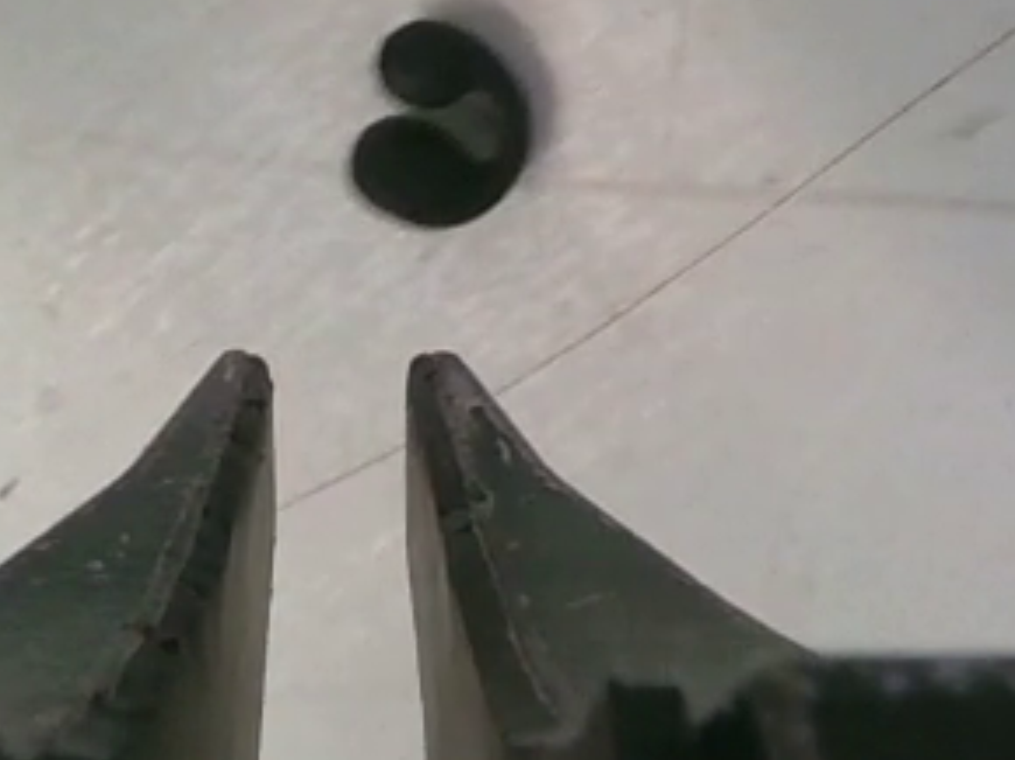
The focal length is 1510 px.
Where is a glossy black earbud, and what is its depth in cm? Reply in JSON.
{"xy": [435, 159], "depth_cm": 19.5}
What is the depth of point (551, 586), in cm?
8.7
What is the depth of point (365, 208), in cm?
21.4
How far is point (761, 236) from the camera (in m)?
0.188
